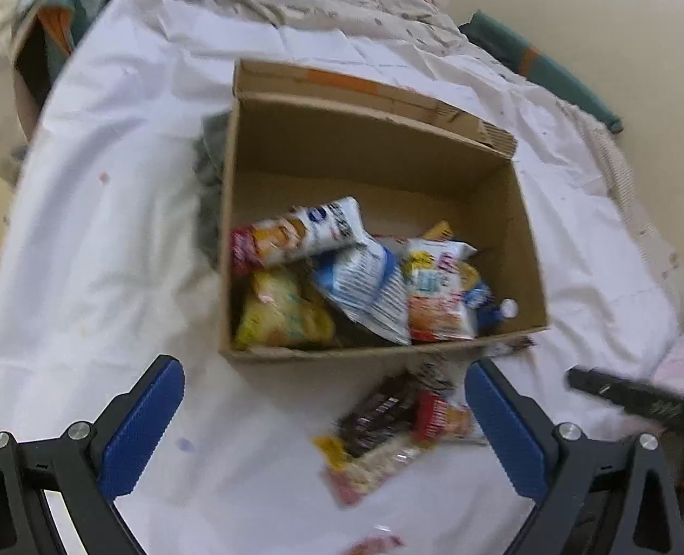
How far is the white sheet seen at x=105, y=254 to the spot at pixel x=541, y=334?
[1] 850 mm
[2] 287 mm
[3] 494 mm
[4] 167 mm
3
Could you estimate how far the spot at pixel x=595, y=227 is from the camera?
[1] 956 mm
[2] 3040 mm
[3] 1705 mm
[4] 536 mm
4
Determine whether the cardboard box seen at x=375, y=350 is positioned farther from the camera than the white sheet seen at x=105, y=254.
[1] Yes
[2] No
2
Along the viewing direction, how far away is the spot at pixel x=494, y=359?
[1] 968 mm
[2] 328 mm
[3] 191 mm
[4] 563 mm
2
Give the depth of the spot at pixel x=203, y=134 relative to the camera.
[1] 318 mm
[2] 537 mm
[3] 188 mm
1
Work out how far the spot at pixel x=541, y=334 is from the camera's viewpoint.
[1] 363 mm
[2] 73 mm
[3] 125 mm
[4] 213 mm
1
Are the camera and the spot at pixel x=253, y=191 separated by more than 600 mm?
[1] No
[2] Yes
1
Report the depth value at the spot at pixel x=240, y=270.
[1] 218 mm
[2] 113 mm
1
